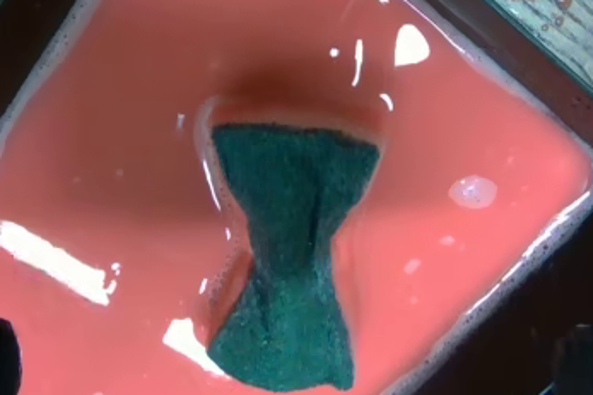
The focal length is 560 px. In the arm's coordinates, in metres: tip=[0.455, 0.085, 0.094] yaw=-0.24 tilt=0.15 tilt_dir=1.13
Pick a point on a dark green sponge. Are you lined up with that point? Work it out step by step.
Dark green sponge: pixel (286, 255)
Where the gripper would land: (279, 198)
Error right in the image ≈ 0.002 m
Error up in the image ≈ -0.019 m
Image right, in the arm's axes = (cos(yaw), sin(yaw)) = (cos(-0.24), sin(-0.24)) = (0.971, -0.238)
Image up, in the arm's axes = (-sin(yaw), cos(yaw)) = (0.238, 0.971)
Move = error right × image right + error up × image up = 0.002 × (0.971, -0.238) + (-0.019) × (0.238, 0.971) = (-0.003, -0.019) m
Goal = tip + move = (0.455, 0.085) + (-0.003, -0.019) = (0.452, 0.066) m
Length of the move = √((-0.003)² + (-0.019)²) = 0.019 m
Lined up (within 0.02 m)? 0.019 < 0.02, so yes
